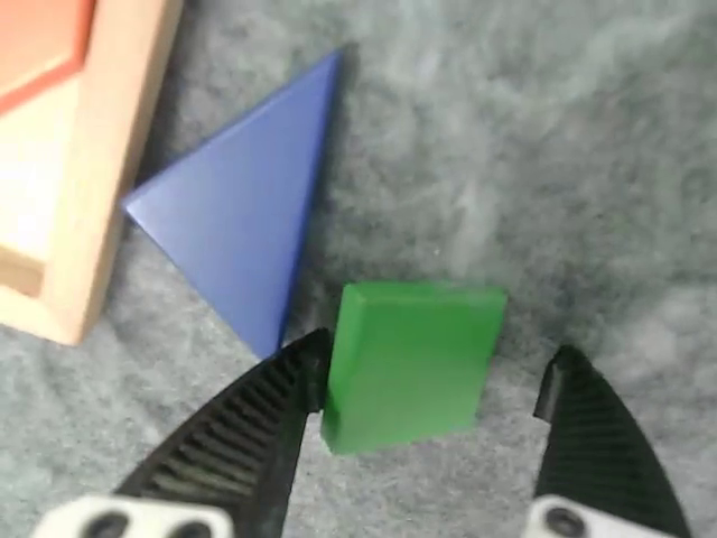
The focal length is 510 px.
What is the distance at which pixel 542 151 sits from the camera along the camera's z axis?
97 mm

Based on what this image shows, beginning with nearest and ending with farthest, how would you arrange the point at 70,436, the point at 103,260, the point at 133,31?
the point at 133,31
the point at 103,260
the point at 70,436

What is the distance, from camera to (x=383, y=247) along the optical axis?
10.8 cm

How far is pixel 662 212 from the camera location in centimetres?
10.1

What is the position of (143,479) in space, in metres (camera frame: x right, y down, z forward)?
(-0.033, 0.034, 0.080)

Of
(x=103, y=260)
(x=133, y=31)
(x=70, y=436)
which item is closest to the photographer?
(x=133, y=31)

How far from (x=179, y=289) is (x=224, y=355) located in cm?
2.0

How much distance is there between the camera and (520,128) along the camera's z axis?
96 mm

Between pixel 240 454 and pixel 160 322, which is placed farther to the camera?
pixel 160 322

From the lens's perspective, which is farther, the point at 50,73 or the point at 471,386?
the point at 471,386

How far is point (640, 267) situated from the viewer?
0.11 metres

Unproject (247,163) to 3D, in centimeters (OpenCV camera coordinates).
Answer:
(-1.9, -1.8, 9.3)

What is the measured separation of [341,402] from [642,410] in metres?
0.07

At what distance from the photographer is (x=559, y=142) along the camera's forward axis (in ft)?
0.32

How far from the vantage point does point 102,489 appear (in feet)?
0.47

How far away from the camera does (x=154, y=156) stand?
0.334 ft

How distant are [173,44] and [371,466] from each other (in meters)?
0.11

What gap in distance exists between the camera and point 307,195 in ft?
0.32

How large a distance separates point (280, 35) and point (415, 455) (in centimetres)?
10.4

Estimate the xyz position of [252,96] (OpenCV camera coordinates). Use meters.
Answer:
(-0.019, -0.031, 0.096)

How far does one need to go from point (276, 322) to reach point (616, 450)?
0.219ft

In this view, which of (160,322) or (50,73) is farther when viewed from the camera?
(160,322)

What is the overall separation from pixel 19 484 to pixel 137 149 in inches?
4.46
